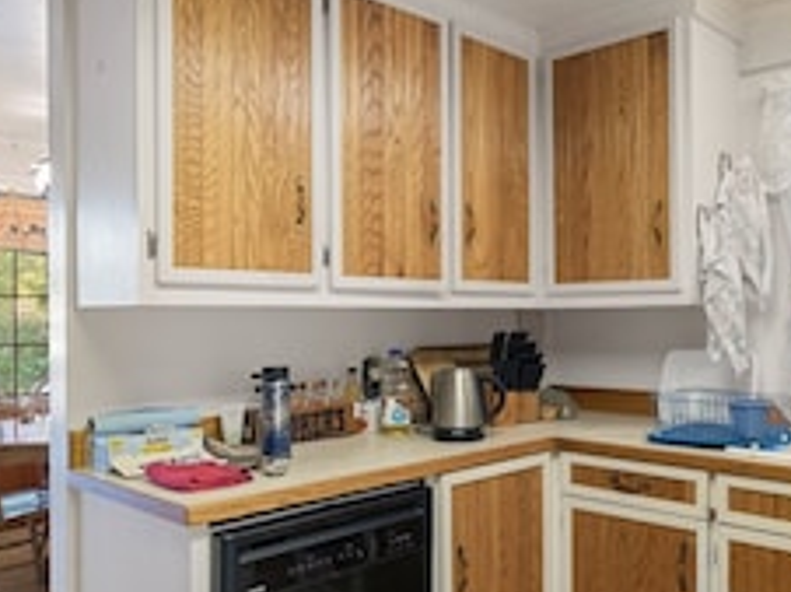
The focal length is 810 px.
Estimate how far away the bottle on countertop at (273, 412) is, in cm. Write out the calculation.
Endpoints: (272, 366), (277, 472)
Real size ≈ 28.7 cm
Size in the image = √((277 − 272)² + (472 − 366)²) = 106 px
Depth = focal length × real size ÷ size in the image = 810 × 28.7 ÷ 106 = 219.3 cm
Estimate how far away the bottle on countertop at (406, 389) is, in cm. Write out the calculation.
Endpoints: (398, 347), (407, 428)
Real size ≈ 28.2 cm
Size in the image = √((407 − 398)² + (428 − 347)²) = 81 px
Depth = focal length × real size ÷ size in the image = 810 × 28.2 ÷ 81 = 282.0 cm
